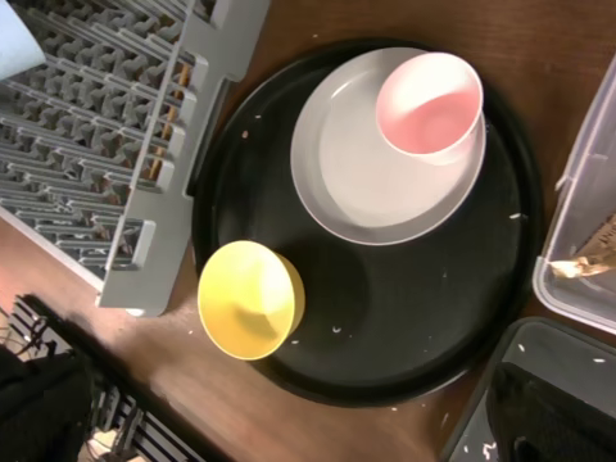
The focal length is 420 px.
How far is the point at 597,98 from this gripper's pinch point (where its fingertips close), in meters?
0.272

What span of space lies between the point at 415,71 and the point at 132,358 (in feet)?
1.627

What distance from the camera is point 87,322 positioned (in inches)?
23.69

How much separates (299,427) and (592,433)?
0.417 meters

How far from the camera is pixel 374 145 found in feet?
1.378

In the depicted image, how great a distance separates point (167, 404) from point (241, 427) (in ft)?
0.383

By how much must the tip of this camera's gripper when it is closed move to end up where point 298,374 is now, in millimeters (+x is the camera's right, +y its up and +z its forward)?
(-5, -116, 344)

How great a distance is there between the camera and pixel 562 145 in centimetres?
35.3

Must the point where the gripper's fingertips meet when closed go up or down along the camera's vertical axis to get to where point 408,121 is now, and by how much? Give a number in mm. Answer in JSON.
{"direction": "up", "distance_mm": 122}

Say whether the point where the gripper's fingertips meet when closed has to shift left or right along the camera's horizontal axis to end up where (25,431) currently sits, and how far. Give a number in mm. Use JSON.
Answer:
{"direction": "left", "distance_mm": 45}

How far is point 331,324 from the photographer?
0.429 m

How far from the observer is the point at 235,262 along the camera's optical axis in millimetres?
452

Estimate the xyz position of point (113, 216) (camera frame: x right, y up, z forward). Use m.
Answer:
(-0.273, 0.021, 0.570)

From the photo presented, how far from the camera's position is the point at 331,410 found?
1.395 ft

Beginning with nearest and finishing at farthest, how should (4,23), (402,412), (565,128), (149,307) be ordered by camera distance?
(4,23)
(565,128)
(402,412)
(149,307)

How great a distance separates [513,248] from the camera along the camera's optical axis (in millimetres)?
361

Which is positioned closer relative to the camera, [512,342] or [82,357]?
[512,342]

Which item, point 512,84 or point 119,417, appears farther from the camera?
point 119,417

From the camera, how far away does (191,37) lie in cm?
42.6

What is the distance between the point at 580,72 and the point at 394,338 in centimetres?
27.7

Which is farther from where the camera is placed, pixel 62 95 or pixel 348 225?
pixel 62 95

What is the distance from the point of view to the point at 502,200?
367 millimetres

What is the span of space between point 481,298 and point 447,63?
0.198m

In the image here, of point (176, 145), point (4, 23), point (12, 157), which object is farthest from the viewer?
point (12, 157)

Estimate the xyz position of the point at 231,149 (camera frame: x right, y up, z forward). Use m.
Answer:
(-0.093, 0.099, 0.499)

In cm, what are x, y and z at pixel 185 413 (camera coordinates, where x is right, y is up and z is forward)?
(-15.3, -22.7, 50.9)

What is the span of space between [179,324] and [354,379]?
239 mm
